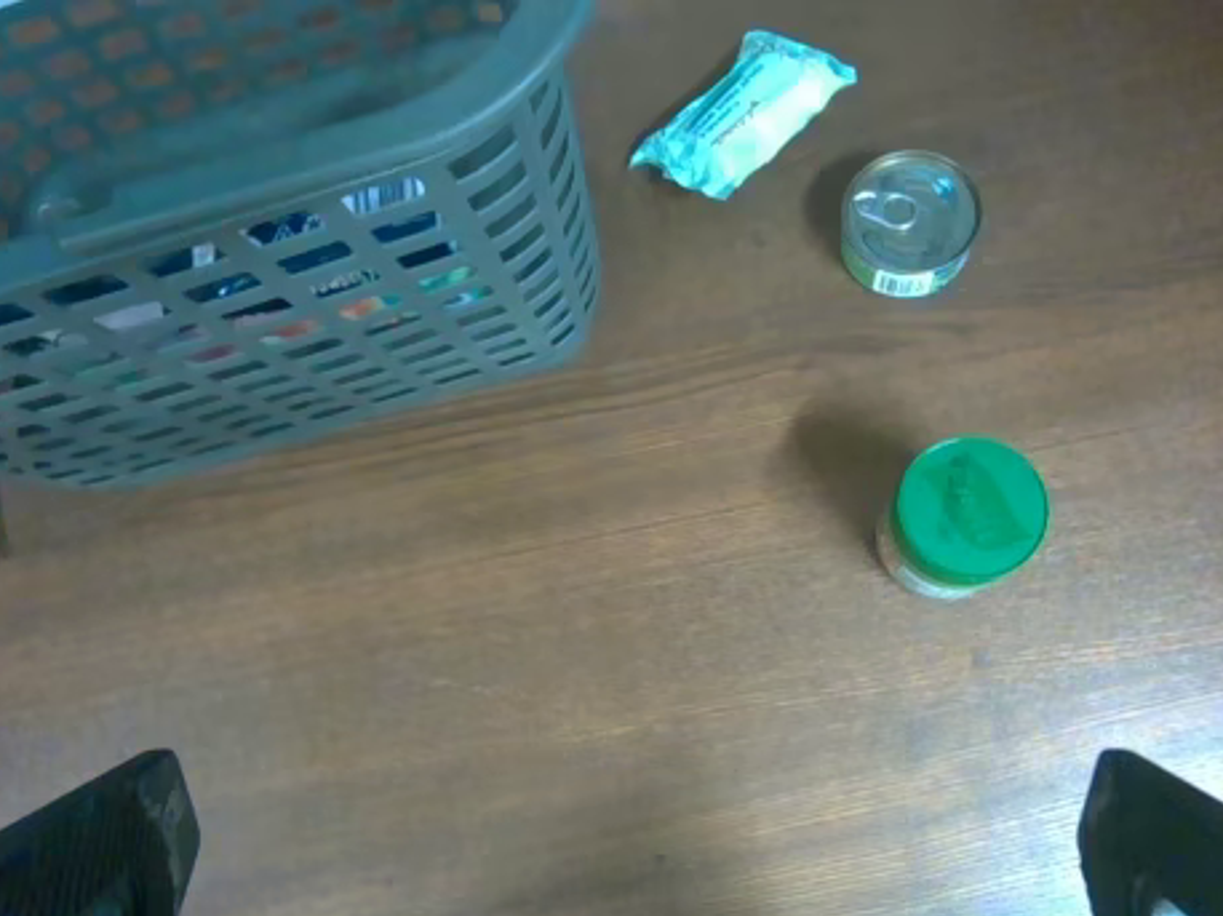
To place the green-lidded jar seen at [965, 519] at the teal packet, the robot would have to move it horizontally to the left in the image.
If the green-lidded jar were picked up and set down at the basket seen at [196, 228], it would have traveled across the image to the left.
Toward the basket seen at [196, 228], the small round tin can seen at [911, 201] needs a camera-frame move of 0.277 m to the left, 0.082 m down and 0.232 m back.
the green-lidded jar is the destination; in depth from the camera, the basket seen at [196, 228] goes farther
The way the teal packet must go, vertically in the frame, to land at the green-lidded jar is down.
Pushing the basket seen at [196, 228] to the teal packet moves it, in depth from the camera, farther
